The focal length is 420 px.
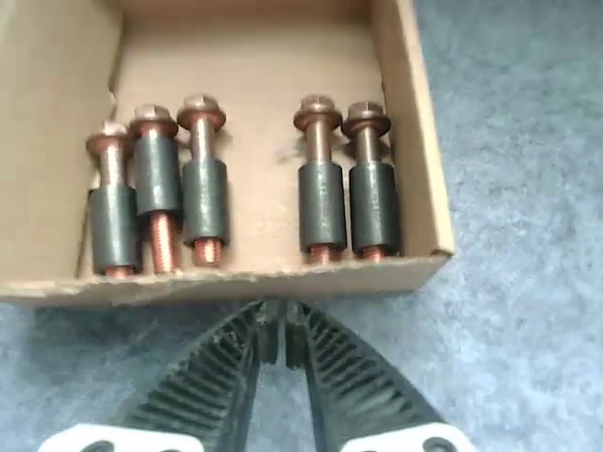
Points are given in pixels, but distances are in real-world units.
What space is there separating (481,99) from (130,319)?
177 mm

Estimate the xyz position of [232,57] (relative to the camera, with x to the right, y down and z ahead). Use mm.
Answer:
(-40, -83, 210)

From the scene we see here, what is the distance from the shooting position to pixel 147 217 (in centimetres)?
16.6

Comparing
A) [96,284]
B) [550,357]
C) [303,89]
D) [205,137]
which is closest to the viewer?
[96,284]

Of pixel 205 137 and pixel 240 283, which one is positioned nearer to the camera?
pixel 240 283

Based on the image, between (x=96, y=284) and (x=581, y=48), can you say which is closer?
(x=96, y=284)

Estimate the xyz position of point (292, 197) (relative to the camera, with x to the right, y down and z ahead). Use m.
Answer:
(-0.008, -0.012, 0.179)

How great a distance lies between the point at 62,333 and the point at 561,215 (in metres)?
0.202

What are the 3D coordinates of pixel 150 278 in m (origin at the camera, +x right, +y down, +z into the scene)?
(-0.045, 0.015, 0.119)

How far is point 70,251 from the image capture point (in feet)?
0.539

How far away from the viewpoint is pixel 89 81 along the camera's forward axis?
18.6 centimetres

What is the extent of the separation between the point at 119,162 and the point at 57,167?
0.073ft

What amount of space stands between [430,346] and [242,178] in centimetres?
10.2

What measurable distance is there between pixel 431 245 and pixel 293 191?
0.074 meters

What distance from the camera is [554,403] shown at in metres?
0.145

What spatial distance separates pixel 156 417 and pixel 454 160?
15.1 centimetres

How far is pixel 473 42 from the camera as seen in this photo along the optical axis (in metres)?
0.207

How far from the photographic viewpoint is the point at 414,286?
15.4 centimetres

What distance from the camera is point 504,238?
16.8cm

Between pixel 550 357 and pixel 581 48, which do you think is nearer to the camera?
pixel 550 357

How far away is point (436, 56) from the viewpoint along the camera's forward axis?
205 millimetres

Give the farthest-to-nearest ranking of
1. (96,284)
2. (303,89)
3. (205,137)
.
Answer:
(303,89) > (205,137) > (96,284)

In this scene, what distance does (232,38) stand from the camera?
215mm
